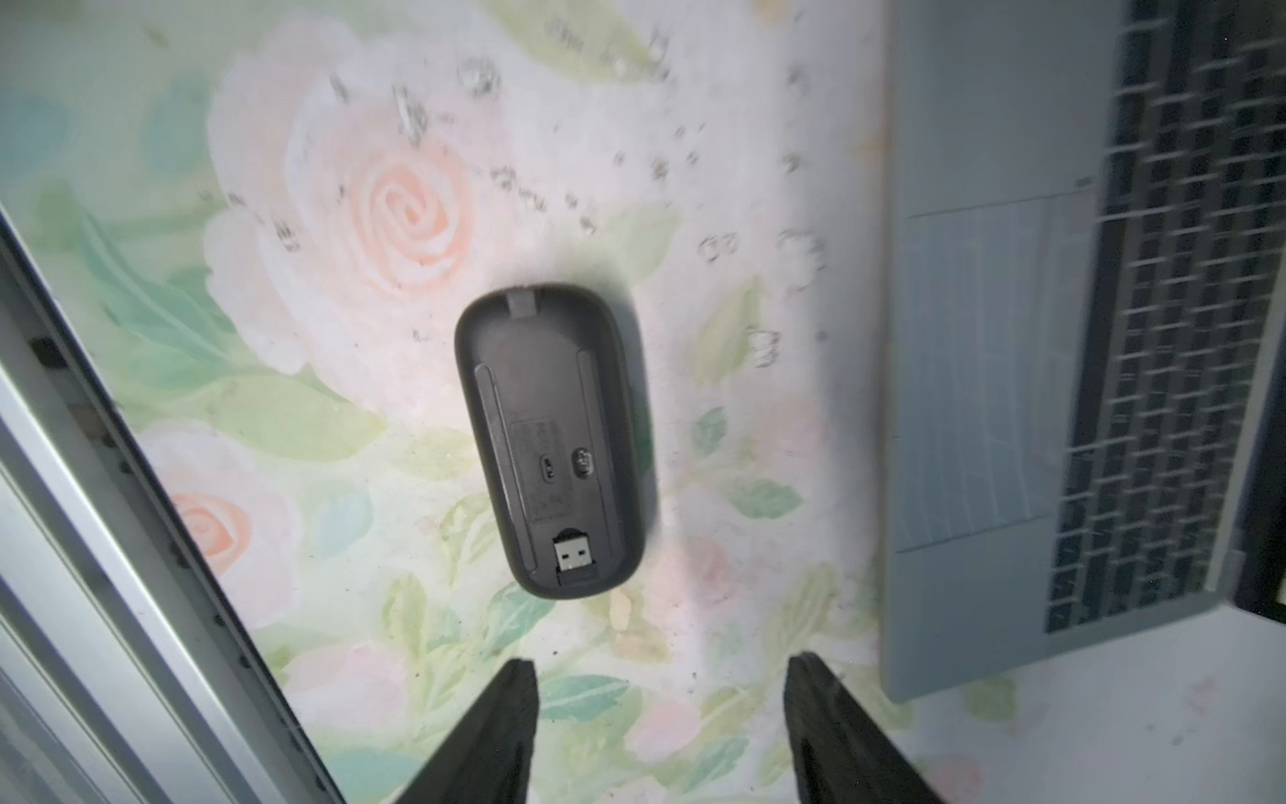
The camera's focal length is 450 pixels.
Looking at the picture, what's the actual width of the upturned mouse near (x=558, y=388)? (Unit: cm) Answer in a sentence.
Side to side, the width of the upturned mouse near (x=558, y=388) is about 6.6 centimeters.

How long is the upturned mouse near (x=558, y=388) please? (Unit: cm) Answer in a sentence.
At full length, the upturned mouse near (x=558, y=388) measures close to 10.9 centimeters.

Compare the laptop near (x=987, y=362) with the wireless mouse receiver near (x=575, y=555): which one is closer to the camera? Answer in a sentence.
Of the two, the laptop near (x=987, y=362) and the wireless mouse receiver near (x=575, y=555), the one nearest the camera is the wireless mouse receiver.

